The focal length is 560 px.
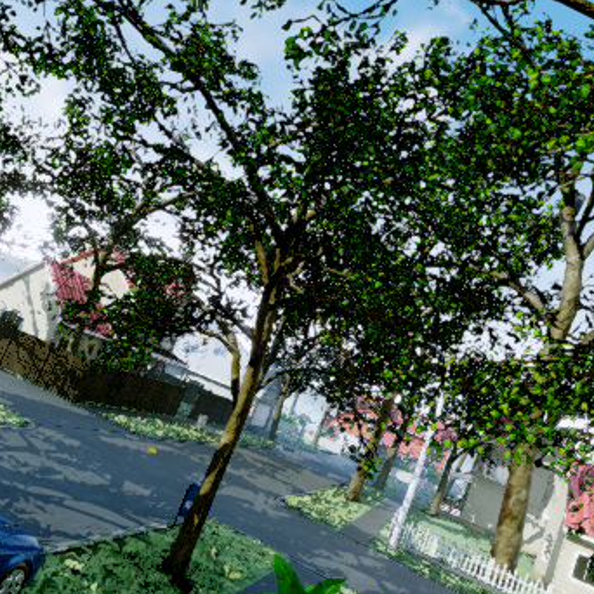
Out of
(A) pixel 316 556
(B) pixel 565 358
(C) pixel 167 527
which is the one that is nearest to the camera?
(B) pixel 565 358

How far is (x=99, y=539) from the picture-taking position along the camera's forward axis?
11.3 metres

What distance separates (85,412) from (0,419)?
28.0 ft

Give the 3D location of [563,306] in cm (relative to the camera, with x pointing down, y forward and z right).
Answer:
(50, 2790, 1254)

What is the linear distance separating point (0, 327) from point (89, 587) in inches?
986

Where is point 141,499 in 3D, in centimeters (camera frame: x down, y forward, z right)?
(586, 1562, -455)

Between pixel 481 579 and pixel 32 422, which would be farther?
pixel 481 579

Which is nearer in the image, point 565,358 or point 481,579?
point 565,358

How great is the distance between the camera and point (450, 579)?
2249 cm

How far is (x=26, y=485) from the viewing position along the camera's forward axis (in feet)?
41.9

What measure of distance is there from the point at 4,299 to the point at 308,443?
137 feet

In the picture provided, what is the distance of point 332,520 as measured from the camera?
80.1ft

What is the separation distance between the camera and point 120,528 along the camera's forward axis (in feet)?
41.5

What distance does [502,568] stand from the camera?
25.6m

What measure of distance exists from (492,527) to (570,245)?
25.5 meters

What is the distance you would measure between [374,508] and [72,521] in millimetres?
25165

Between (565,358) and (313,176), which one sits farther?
(565,358)

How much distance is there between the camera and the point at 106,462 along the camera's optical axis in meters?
18.1

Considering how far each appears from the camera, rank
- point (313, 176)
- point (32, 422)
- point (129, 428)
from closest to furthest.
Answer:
point (313, 176)
point (32, 422)
point (129, 428)

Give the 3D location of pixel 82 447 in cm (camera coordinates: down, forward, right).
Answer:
(530, 1880, -760)

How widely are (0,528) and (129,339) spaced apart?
4117 millimetres

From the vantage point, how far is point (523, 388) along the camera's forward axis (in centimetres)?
855

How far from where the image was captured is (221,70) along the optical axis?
642 inches
